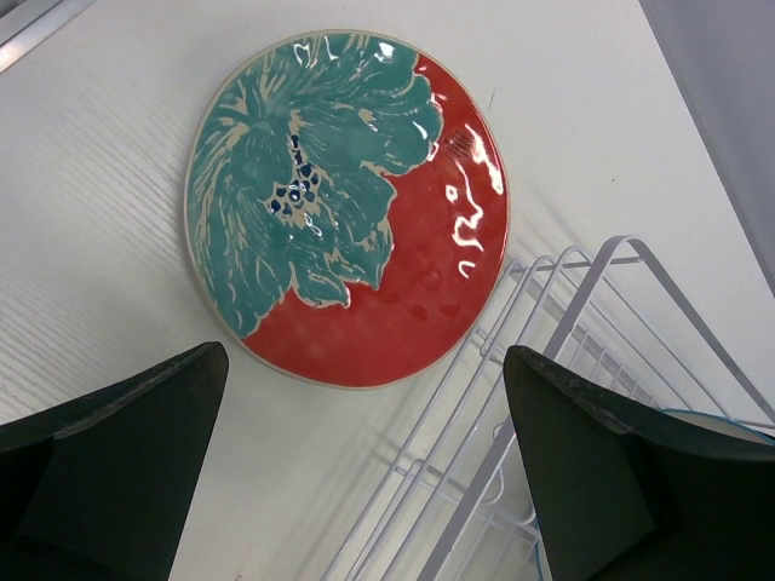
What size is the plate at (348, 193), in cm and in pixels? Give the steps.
Real size ≈ 20.8 cm
Edge pixels: (309, 379), (383, 36)
Apparent size = √((383 − 309)² + (379 − 36)²) = 351 px
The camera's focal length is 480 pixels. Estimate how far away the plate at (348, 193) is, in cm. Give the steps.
Distance = focal length × real size / apparent size = 480 × 20.8 / 351 = 28.4 cm
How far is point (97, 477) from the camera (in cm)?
8.3
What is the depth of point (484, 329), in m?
0.369
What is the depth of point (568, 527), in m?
0.100
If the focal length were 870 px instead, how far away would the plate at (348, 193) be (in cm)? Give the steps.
Distance = focal length × real size / apparent size = 870 × 20.8 / 351 = 51.6 cm
